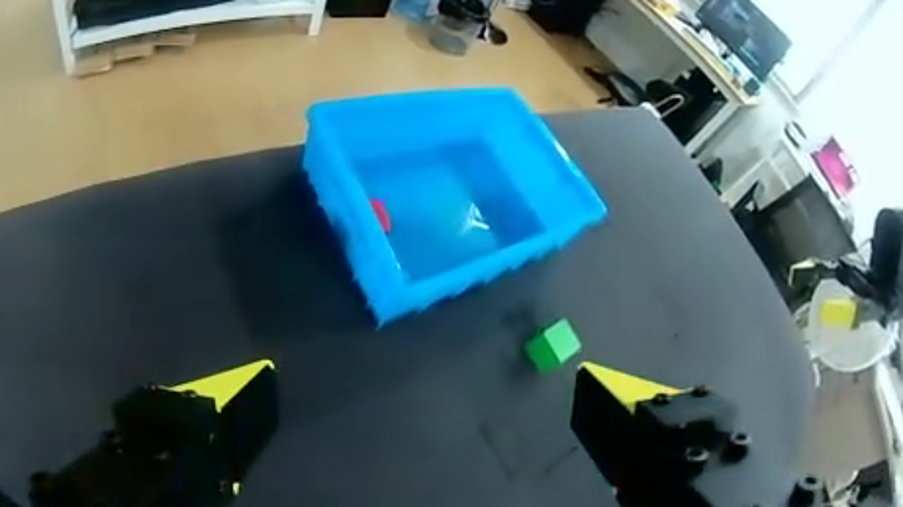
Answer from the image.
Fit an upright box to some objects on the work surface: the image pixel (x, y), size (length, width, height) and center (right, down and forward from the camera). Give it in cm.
- green cube: [555, 345], [3.2, 3.2, 2.9], [8.2, 7.9, 33.1] cm
- blue plastic bin: [429, 198], [23.2, 17.4, 7.3], [0.7, -5.2, 34.9] cm

